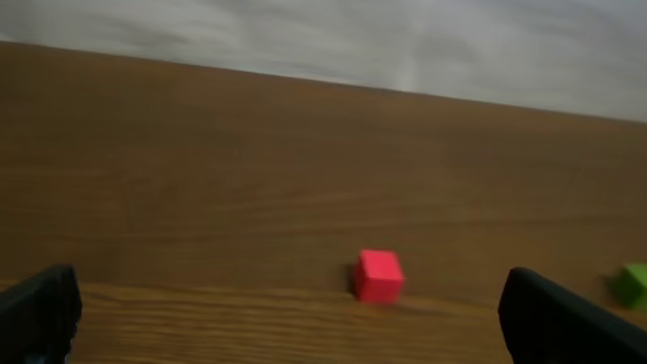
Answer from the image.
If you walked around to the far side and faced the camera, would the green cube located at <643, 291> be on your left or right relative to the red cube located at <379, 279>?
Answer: left
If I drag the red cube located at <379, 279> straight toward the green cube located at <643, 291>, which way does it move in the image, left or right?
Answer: right
